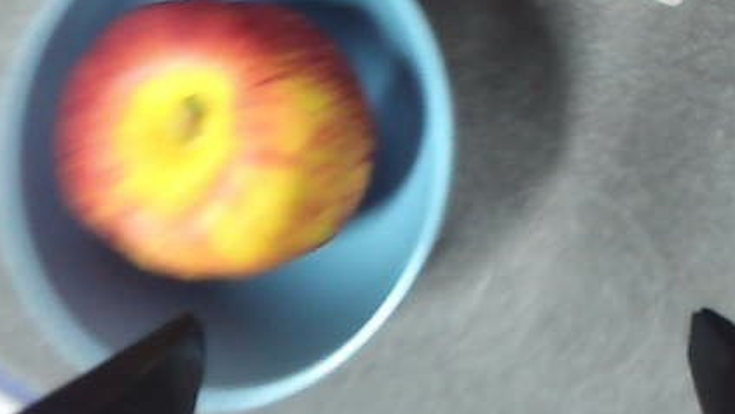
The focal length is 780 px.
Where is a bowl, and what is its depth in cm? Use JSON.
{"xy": [288, 324], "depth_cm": 20.5}
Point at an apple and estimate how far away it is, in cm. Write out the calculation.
Pixel: (215, 137)
Edge pixels: (56, 138), (374, 138)
Span in the image = 374 − 56 = 318 px
True span ≈ 7.9 cm
Distance from the camera = focal length × true span ÷ span in the image = 780 × 7.9 ÷ 318 = 19.4 cm
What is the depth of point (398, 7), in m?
0.184
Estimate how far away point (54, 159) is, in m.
0.217
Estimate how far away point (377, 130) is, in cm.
23.1
